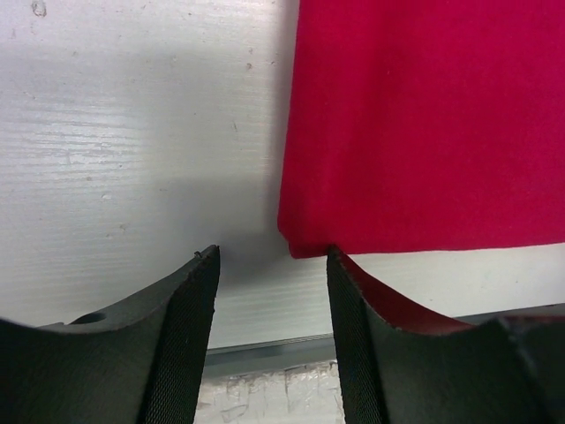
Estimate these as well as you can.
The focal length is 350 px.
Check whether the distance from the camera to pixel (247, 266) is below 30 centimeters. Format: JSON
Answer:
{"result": true}
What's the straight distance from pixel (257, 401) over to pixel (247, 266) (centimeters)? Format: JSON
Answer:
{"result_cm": 8.3}
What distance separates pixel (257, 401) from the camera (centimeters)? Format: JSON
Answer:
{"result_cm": 18.6}
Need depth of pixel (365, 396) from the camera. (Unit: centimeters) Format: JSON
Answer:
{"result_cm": 8.3}
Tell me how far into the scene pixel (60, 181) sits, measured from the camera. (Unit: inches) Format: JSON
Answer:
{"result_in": 4.9}
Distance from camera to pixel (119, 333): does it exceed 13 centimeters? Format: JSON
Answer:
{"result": false}
